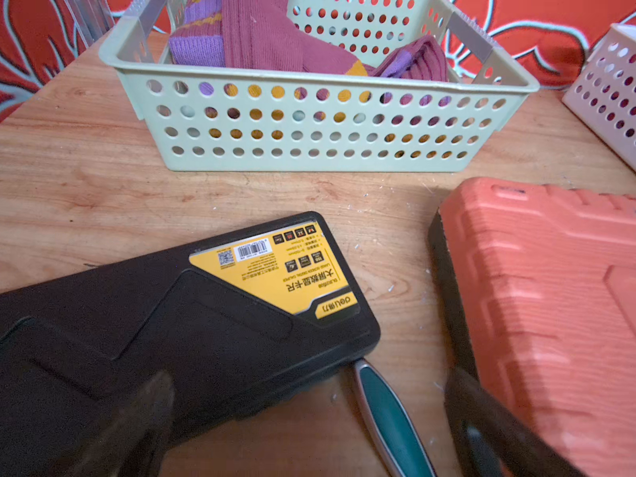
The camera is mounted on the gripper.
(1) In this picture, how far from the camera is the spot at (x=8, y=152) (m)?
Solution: 0.201 m
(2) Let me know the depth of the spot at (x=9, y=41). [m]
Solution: 0.263 m
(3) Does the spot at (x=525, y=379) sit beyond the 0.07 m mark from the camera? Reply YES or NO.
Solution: YES
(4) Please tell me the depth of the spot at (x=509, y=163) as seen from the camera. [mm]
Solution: 284 mm
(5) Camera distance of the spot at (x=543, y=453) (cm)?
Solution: 6.5 cm
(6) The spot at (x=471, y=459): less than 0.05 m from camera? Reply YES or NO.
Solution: NO
